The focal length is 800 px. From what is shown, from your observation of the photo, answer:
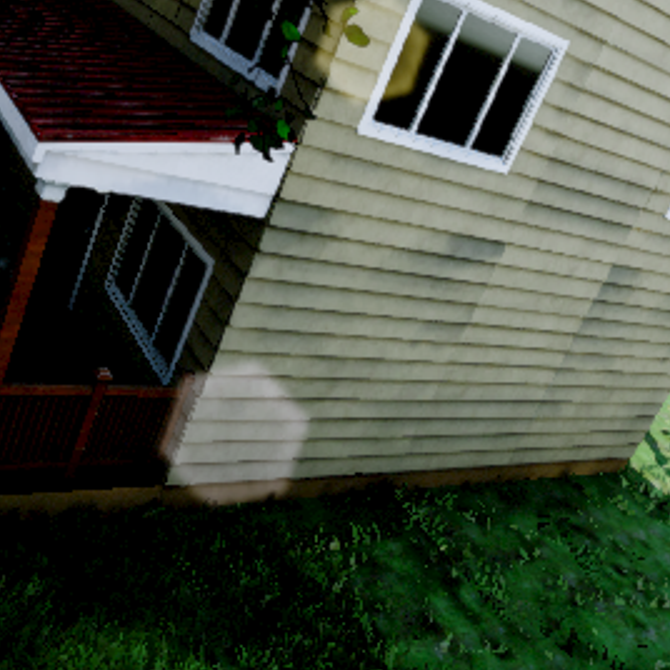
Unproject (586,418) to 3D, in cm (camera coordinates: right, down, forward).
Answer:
(346, 107, 1145)

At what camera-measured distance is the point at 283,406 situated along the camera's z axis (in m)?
8.04

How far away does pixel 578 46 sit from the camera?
747 cm

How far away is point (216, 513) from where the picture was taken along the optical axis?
324 inches

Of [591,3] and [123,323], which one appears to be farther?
[123,323]

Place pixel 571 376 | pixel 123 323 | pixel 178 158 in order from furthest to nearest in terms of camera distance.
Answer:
pixel 571 376, pixel 123 323, pixel 178 158

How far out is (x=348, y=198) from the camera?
23.0 feet

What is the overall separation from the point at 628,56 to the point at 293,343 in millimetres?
4486

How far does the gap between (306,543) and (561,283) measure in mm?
4090

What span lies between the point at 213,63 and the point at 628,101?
438 cm

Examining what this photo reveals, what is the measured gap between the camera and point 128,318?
8.59m

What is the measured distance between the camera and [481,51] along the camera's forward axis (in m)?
6.94

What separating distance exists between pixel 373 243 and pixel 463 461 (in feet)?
12.8

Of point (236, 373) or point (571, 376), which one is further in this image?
point (571, 376)

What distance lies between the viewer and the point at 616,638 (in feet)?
30.0

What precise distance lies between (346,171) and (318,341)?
5.84 ft

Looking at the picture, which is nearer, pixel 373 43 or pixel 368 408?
pixel 373 43

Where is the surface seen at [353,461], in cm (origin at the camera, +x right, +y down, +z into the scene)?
(20, 133, 913)

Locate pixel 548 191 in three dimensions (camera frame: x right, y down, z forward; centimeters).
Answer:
(226, -156, 841)

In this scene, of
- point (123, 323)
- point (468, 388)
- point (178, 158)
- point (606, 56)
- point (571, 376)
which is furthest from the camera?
point (571, 376)

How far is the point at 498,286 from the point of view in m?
8.84

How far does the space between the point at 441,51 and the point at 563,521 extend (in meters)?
6.54

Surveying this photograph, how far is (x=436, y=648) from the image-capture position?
785cm
